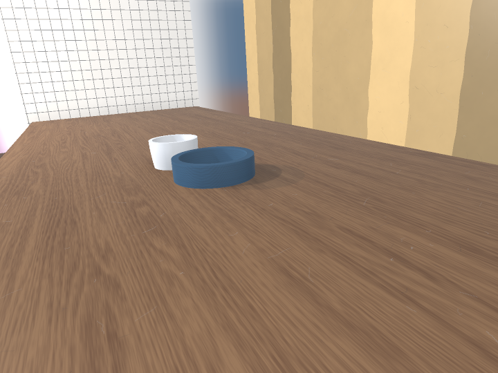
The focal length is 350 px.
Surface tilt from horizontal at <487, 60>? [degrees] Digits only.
90
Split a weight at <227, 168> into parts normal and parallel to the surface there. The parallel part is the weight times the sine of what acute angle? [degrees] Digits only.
90
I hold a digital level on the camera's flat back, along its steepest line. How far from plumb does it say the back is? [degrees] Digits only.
18
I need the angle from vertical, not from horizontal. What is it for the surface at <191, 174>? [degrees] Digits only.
0
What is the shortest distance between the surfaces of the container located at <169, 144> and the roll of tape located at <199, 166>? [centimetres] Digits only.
0.7
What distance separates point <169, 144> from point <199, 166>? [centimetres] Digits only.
8.9
